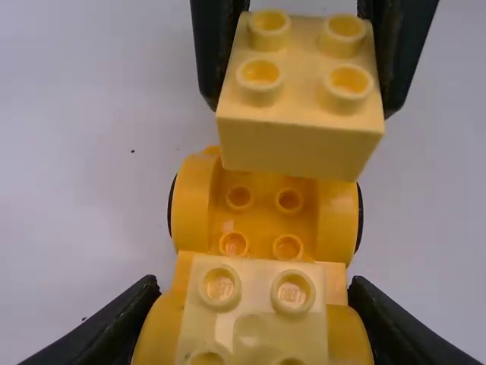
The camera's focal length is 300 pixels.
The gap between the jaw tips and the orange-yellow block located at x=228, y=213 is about 0.027 m.
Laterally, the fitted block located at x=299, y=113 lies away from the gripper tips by 0.009 m to the right.
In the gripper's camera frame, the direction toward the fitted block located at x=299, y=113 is up.
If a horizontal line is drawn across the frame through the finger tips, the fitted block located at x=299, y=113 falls above it.
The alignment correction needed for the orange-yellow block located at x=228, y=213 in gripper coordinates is 0.007 m to the left and 0.023 m up.
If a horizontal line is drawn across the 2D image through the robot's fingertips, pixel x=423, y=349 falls below it.
